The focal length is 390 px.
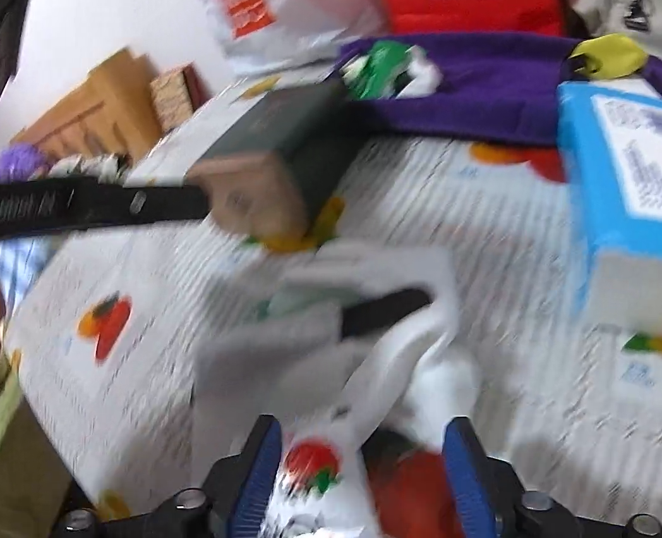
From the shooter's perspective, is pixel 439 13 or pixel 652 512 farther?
pixel 439 13

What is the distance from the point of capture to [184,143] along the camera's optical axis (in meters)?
0.46

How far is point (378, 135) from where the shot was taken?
31.4cm

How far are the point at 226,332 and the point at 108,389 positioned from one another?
104 mm

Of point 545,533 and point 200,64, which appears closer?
point 545,533

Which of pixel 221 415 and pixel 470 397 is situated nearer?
pixel 470 397

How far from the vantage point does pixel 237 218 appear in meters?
0.26

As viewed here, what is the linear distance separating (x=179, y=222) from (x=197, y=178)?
0.10 m

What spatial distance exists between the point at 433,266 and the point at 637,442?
0.422 feet

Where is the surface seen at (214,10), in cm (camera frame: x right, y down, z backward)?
(-18.5, -40.5, -48.8)

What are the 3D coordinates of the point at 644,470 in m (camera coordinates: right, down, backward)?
(0.126, 0.076, -0.102)

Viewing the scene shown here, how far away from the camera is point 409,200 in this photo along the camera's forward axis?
25.1 cm

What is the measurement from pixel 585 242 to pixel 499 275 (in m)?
0.06

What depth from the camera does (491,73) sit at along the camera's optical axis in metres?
0.35

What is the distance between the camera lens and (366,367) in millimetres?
152

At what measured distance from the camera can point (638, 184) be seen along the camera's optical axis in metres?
0.13

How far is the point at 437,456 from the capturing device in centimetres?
14.0

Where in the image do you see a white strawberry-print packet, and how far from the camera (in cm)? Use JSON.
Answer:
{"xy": [318, 484], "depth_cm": 13.0}
